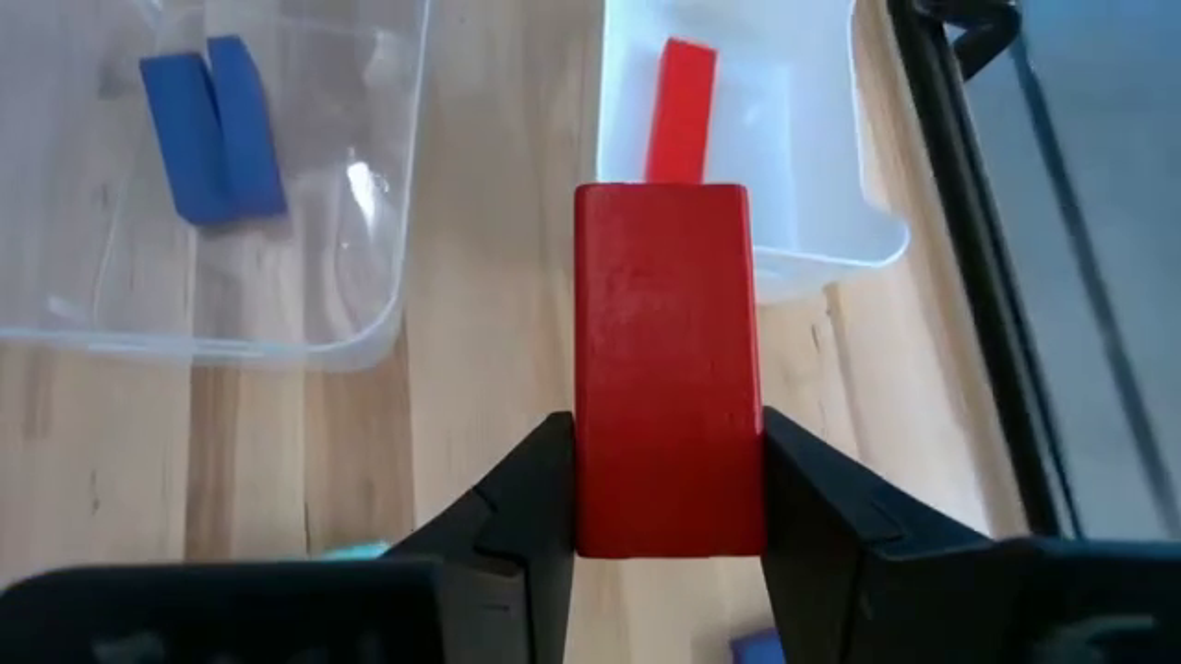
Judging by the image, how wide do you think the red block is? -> about 2.9 cm
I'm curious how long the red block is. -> about 5.9 cm
